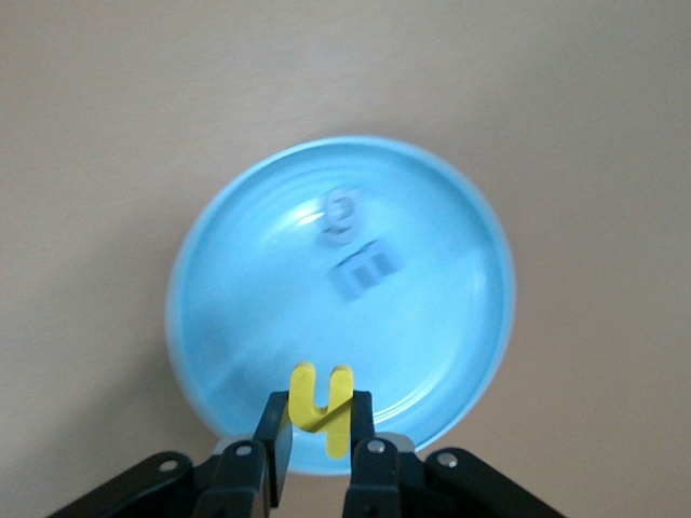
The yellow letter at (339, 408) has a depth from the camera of 149 mm.
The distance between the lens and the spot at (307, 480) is 273 mm.
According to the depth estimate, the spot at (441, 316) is 267 mm from the camera.
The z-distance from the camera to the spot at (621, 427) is 319 mm.
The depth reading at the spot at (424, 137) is 252 mm.
